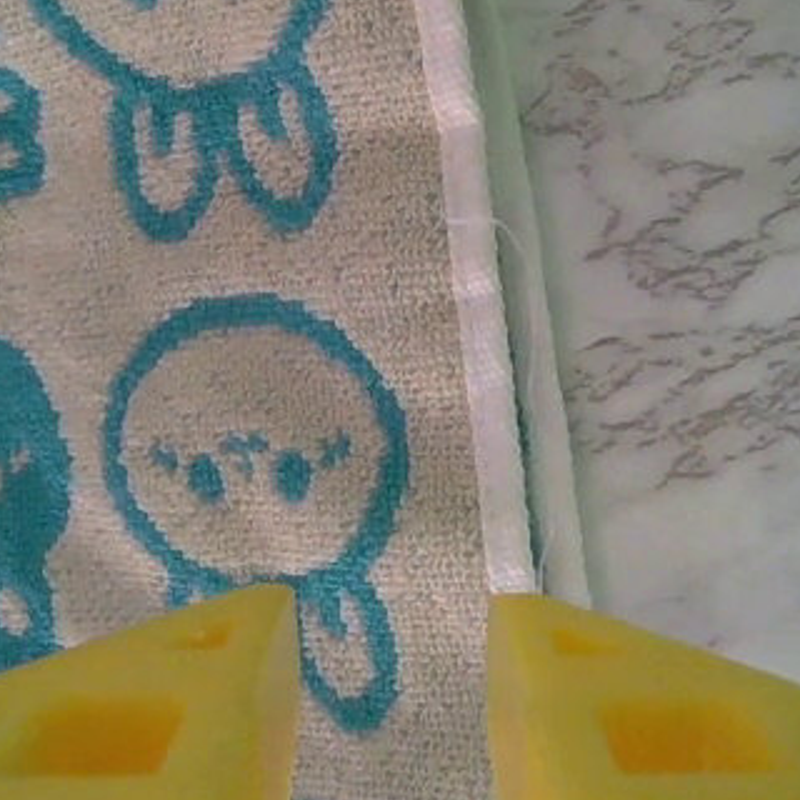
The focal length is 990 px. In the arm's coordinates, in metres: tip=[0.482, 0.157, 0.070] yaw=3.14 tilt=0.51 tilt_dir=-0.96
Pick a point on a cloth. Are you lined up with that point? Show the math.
Cloth: pixel (51, 263)
Where the gripper would land: (505, 501)
Offset right in the picture ≈ -0.076 m
Offset up in the picture ≈ 0.034 m
Picture right, in the arm's axes = (cos(yaw), sin(yaw)) = (cos(3.14), sin(3.14)) = (-1.000, 0.002)
Picture up, in the arm's axes = (-sin(yaw), cos(yaw)) = (-0.002, -1.000)
Move = offset right × picture right + offset up × picture up = -0.076 × (-1.000, 0.002) + 0.034 × (-0.002, -1.000) = (0.076, -0.034) m
New position = tip + move = (0.482, 0.157) + (0.076, -0.034) = (0.558, 0.123) m
Distance to move = √(0.076² + (-0.034)²) = 0.083 m
Lined up (within 0.02 m)? 0.083 ≥ 0.02, so no
